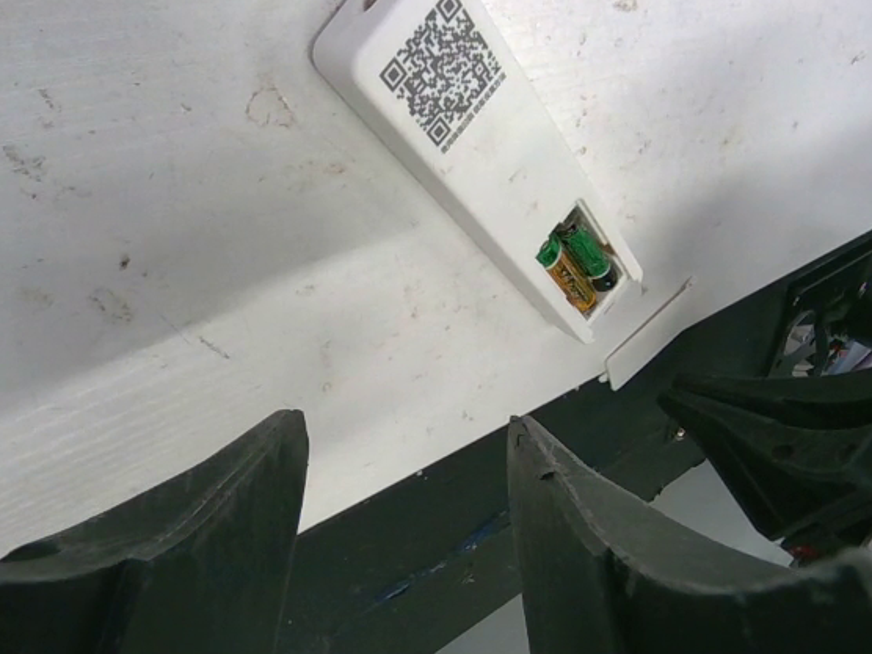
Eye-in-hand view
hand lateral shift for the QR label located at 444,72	0.8cm right
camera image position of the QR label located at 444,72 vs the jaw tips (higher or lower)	higher
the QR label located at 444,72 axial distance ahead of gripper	6.7cm
